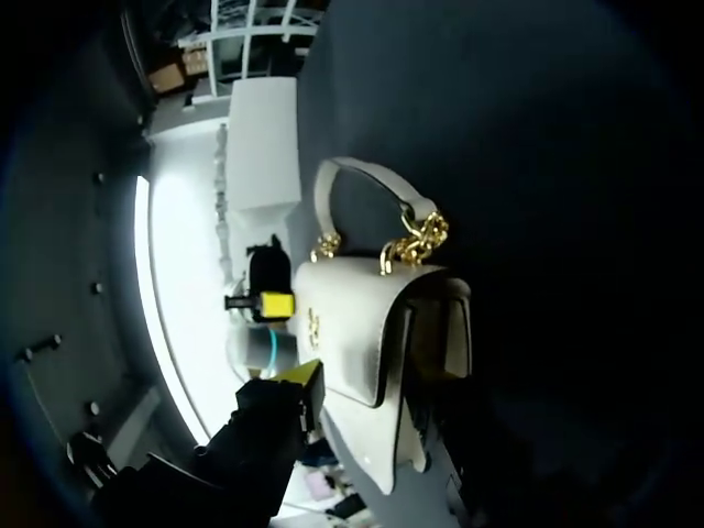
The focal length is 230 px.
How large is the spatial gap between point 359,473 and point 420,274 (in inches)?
24.42

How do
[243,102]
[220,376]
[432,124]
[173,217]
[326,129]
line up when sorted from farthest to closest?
1. [220,376]
2. [173,217]
3. [243,102]
4. [326,129]
5. [432,124]

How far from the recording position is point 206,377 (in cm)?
209.3

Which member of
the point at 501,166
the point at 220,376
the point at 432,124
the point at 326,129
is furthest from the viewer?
the point at 220,376

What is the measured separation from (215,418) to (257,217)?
3.032 meters

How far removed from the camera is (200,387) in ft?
6.771

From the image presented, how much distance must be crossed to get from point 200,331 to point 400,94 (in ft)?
9.137

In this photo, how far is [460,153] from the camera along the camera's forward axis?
9.2 centimetres

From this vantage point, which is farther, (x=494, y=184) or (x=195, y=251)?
(x=195, y=251)

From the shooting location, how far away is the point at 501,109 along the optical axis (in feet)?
0.212

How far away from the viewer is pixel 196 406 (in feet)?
6.624

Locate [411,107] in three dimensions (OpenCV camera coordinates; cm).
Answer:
(2.9, -9.9, 11.2)

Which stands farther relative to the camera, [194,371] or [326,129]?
[194,371]

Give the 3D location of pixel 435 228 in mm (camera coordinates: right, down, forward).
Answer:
(34, -22, 106)

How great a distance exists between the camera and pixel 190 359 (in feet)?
6.660

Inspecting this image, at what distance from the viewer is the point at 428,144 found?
0.357 ft

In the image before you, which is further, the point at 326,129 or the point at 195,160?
the point at 195,160

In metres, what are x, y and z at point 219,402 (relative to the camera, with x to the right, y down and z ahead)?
(-1.757, 1.566, 2.141)

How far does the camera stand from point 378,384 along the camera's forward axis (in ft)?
0.325

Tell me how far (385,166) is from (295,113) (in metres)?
0.385

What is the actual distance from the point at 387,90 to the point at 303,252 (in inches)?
15.54

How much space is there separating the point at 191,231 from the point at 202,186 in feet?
1.737

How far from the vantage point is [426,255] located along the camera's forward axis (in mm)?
111
